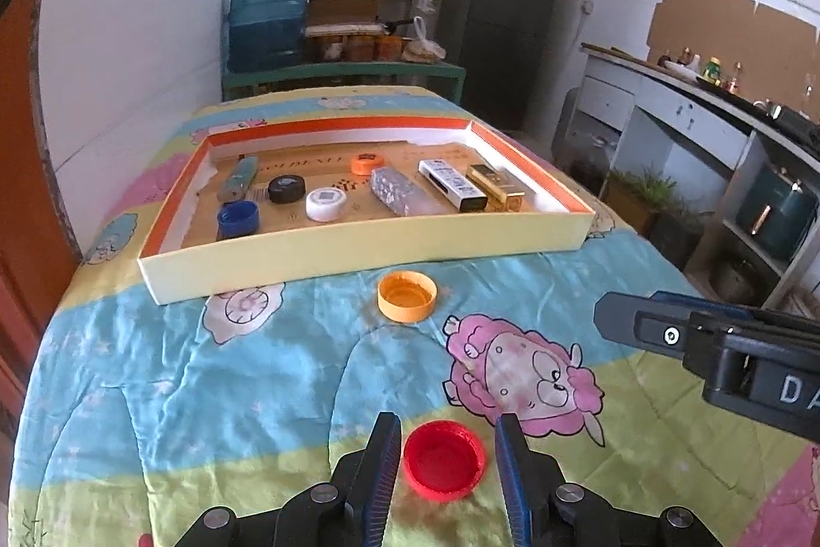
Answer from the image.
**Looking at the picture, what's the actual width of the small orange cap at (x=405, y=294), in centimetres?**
Around 3.1 centimetres

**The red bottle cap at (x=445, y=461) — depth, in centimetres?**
Around 13.2 centimetres

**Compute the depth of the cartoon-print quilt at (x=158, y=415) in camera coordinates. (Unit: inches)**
Around 4.8 inches

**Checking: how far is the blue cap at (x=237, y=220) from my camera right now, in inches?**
Around 8.2 inches

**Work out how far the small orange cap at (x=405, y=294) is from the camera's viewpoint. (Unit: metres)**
Around 0.193 metres

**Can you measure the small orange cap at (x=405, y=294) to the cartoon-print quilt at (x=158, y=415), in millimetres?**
Around 140 millimetres

